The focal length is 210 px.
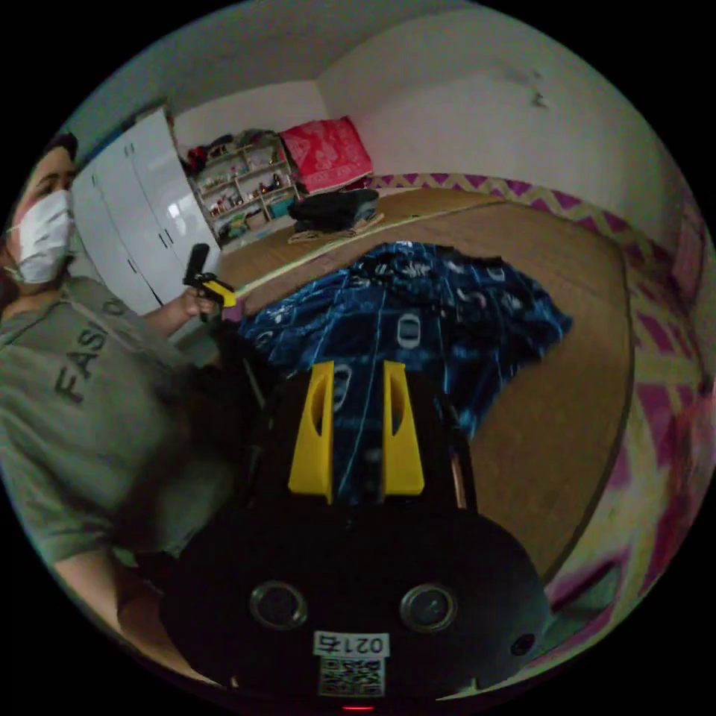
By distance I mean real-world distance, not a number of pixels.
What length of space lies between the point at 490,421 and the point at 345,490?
0.236 metres

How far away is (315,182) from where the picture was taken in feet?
7.689

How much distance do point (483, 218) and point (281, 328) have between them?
126.6 centimetres

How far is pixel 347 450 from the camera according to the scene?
29.2 cm

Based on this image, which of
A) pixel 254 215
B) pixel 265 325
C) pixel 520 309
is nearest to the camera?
pixel 520 309

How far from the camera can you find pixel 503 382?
1.005 ft

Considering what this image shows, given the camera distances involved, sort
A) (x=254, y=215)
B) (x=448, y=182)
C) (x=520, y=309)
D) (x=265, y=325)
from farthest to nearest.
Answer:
1. (x=254, y=215)
2. (x=448, y=182)
3. (x=265, y=325)
4. (x=520, y=309)

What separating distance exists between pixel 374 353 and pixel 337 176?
3.400 m

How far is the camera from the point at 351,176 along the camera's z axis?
7.971ft

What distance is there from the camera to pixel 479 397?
0.295m

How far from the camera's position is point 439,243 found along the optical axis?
739 mm

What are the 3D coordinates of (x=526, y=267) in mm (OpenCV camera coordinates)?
(571, -328, 535)

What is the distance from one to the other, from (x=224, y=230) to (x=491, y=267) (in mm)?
3666

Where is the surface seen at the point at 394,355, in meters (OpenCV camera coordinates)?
(0.065, -0.016, 0.387)

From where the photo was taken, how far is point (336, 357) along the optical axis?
414 mm

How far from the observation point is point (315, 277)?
0.684m

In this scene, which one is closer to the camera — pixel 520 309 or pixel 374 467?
pixel 374 467

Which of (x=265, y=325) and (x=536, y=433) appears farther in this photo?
(x=265, y=325)

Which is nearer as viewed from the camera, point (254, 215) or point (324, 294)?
point (324, 294)

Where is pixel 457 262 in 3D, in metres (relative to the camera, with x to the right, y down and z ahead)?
(0.298, -0.307, 0.553)

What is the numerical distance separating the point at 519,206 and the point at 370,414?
2.043 meters

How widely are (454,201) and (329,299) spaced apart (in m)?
1.549

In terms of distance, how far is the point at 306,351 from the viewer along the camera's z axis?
0.443 metres
